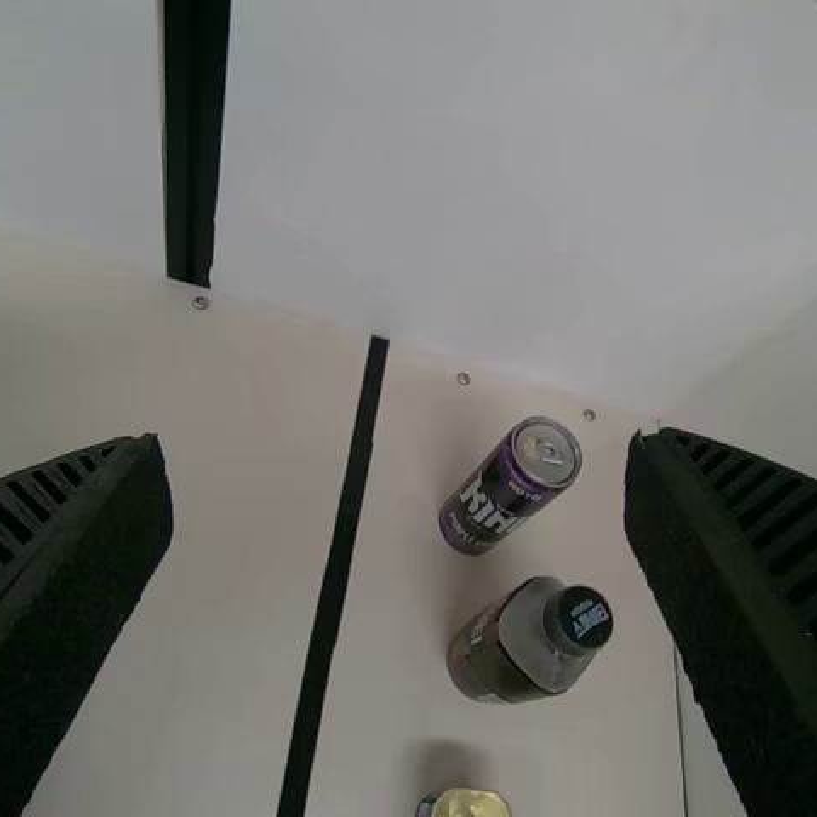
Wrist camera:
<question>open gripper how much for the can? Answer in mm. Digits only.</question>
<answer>51</answer>
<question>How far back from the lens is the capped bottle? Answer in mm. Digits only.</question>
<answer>422</answer>
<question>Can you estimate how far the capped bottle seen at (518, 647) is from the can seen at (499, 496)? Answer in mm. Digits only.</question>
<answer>108</answer>
